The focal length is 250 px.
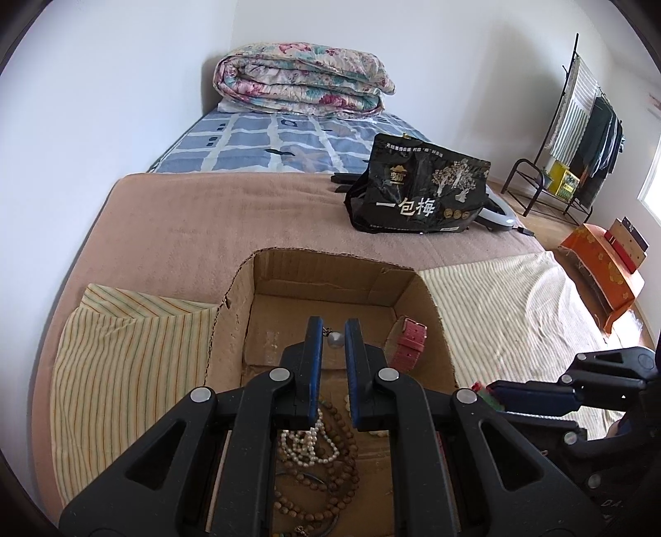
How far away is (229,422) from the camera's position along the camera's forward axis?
0.064m

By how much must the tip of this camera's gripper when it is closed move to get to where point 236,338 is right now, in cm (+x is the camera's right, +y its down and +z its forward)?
(-7.8, 2.9, 6.2)

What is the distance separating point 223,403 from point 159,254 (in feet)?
0.903

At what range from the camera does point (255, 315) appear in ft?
0.764

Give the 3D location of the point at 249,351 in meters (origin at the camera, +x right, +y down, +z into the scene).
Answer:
(-0.072, 0.080, 0.206)

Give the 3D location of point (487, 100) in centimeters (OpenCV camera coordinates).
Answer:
(116.3, -119.3, 136.0)

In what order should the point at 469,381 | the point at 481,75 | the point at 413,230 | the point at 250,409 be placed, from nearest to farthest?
1. the point at 250,409
2. the point at 469,381
3. the point at 413,230
4. the point at 481,75

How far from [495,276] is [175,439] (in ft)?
1.458

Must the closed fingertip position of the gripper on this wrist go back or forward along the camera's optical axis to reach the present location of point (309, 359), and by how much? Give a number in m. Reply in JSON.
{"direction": "back", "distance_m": 0.042}

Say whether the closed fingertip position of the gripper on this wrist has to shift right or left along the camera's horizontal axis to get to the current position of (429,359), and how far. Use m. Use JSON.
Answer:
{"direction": "right", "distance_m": 0.085}

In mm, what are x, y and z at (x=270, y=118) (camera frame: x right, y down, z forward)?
(-222, -518, 811)

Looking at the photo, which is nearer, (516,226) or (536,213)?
(516,226)

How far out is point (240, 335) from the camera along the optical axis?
0.203 m

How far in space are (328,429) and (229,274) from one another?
193 mm

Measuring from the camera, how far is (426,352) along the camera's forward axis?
20.5cm

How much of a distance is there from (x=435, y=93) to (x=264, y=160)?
57.88 inches

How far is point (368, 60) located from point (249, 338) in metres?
1.065

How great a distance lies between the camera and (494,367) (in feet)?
0.785

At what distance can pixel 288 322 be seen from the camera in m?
0.237

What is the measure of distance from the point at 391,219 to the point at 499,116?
1970mm

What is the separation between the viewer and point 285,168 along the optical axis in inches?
19.90

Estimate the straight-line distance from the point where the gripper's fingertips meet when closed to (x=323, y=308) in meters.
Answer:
0.129

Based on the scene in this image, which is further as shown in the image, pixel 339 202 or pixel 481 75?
pixel 481 75

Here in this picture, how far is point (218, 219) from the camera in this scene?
336 millimetres

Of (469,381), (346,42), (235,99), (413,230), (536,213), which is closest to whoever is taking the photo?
(469,381)

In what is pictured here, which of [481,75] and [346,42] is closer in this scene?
[346,42]

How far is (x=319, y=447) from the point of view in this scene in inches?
6.29
